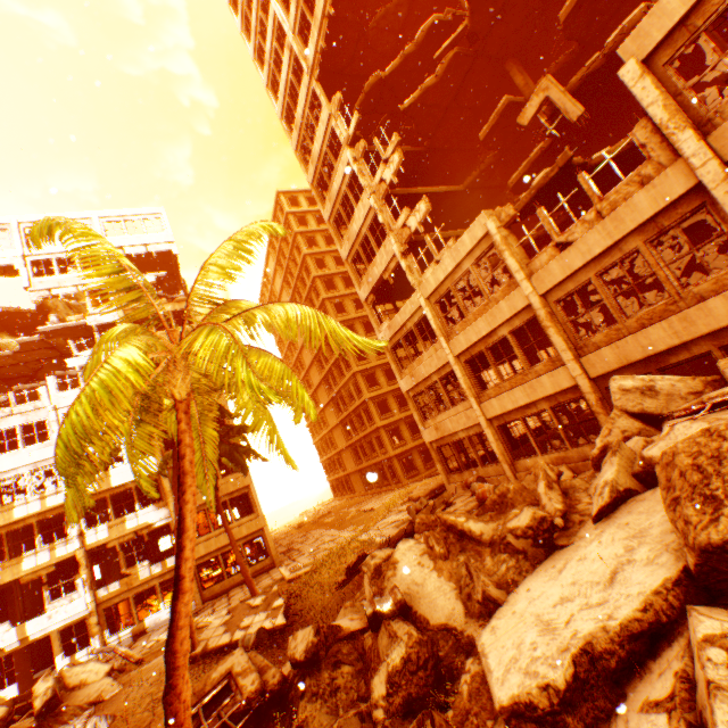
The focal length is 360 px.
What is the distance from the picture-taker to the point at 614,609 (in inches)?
165

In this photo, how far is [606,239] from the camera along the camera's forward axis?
381 inches

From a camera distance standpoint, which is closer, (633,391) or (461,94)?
(633,391)

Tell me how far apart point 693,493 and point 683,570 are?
0.89 meters

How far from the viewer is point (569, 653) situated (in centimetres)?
410

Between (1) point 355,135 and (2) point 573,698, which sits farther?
(1) point 355,135

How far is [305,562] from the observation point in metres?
21.5

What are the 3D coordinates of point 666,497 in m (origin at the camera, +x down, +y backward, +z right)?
(1.57, -4.29, 3.56)

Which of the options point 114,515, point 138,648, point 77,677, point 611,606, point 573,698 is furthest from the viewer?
point 114,515

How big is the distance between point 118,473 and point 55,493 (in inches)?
130

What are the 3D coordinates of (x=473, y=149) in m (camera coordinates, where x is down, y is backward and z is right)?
(-13.57, -23.03, 6.95)

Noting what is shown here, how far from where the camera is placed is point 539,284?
38.3ft

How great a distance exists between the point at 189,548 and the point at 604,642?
5.51m

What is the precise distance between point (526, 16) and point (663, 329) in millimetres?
16247

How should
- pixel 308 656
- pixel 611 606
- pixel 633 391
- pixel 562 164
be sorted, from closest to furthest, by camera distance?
pixel 611 606
pixel 308 656
pixel 633 391
pixel 562 164

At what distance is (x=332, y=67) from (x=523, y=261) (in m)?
17.7

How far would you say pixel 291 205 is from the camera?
46531 mm

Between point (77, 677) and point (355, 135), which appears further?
point (355, 135)

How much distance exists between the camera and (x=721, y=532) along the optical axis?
138 inches

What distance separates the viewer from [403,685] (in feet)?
19.1

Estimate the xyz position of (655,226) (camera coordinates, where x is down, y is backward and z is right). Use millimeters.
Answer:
(-3313, -8797, 7051)

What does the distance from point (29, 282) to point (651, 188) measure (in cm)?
3470

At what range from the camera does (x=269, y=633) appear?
39.7ft
